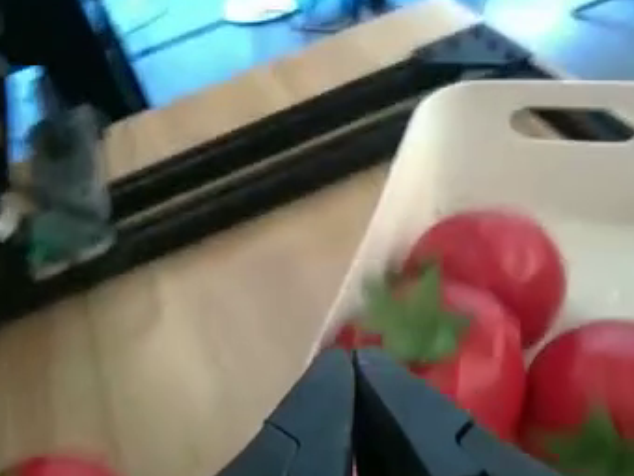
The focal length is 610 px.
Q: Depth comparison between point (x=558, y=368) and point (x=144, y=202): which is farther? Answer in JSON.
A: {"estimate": "point (x=144, y=202)"}
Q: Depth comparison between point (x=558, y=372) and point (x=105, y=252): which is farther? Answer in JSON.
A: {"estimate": "point (x=105, y=252)"}
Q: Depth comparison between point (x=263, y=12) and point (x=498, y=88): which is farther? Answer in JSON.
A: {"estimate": "point (x=263, y=12)"}
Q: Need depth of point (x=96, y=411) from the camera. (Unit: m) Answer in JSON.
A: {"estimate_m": 0.308}
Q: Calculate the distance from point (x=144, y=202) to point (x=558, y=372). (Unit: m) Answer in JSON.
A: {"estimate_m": 0.288}
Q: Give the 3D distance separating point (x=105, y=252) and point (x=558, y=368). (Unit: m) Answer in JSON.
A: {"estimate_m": 0.269}
